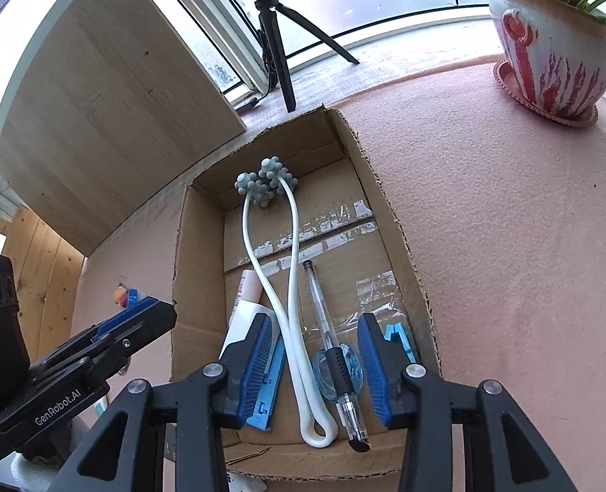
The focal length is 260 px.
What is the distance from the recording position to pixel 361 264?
19.9 cm

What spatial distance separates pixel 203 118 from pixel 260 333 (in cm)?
37.0

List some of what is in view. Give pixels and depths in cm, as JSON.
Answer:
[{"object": "pen", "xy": [333, 353], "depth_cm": 14.9}]

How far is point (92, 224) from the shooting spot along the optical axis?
0.460 m

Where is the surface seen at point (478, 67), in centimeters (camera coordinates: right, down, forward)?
(23.7, -24.9, 23.7)

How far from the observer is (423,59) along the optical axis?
0.292 m

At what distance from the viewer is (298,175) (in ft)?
0.869

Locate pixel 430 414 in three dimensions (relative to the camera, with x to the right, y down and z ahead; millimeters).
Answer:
(34, 45, 54)

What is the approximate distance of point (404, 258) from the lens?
0.436ft

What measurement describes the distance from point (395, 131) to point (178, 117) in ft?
1.041

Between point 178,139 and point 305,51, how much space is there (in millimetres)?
288

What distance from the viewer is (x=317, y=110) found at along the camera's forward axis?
0.211m

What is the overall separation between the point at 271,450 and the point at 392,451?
94mm

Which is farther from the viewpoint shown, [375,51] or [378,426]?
[375,51]

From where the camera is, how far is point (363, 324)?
10.9 cm

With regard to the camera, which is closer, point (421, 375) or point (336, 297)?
point (421, 375)

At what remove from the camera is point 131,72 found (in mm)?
267

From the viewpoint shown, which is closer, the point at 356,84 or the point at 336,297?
the point at 336,297
